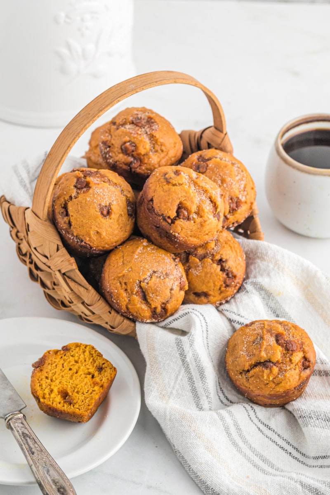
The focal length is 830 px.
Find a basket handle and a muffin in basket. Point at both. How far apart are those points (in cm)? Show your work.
Basket handle: pixel (97, 112), depth ≈ 62.0 cm
Muffin in basket: pixel (134, 144), depth ≈ 69.7 cm
Offset across the image ≈ 2.8 cm
Depth offset = 69.7 - 62.0 = 7.7 cm
Total distance = sqrt(offset across the image^2 + depth offset^2) = sqrt(2.8^2 + 7.7^2) = 8.2 cm
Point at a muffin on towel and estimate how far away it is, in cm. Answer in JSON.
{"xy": [270, 361], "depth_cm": 62.0}
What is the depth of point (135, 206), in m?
0.676
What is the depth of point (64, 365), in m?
0.634
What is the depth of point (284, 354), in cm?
62.4
